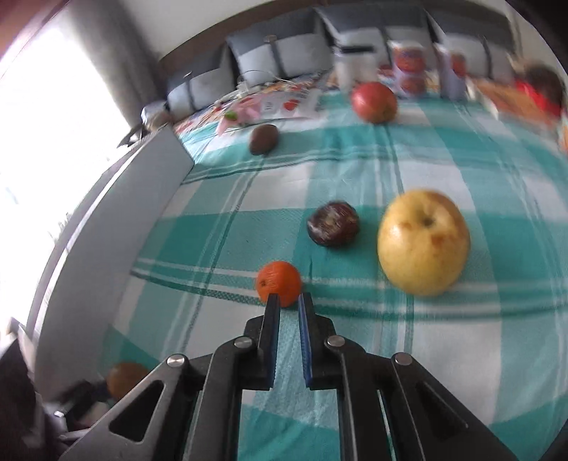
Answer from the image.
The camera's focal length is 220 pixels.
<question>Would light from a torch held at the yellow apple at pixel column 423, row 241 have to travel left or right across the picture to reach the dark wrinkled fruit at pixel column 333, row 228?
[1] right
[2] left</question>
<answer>2</answer>
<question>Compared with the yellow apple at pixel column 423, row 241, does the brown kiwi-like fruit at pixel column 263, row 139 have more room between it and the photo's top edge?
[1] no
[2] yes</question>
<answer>1</answer>
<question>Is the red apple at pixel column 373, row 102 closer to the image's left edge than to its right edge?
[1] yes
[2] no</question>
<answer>2</answer>
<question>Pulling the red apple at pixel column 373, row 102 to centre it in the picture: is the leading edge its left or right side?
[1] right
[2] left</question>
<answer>2</answer>
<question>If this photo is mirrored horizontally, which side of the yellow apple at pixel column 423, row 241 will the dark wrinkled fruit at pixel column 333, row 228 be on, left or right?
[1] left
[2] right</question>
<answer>2</answer>
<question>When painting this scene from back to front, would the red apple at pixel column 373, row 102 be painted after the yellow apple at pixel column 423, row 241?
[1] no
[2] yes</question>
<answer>1</answer>
